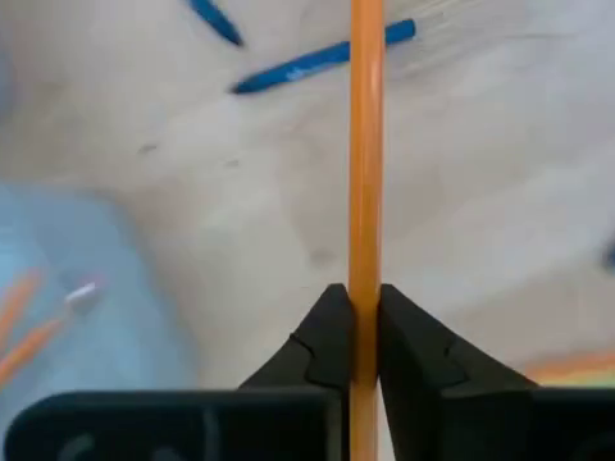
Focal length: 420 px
range to pixel (153, 259) (meters) ... 0.213
extra depth of pixel (209, 304) over the orange pencil seen at (365, 168) (meters) ... 0.122
distance from camera to pixel (528, 76) (meters) ... 0.192
depth of pixel (341, 83) (meters) ... 0.197
depth reading for pixel (404, 223) (meters) ... 0.204
pixel (46, 73) depth (meters) ... 0.204
pixel (323, 114) depth (meters) ... 0.199
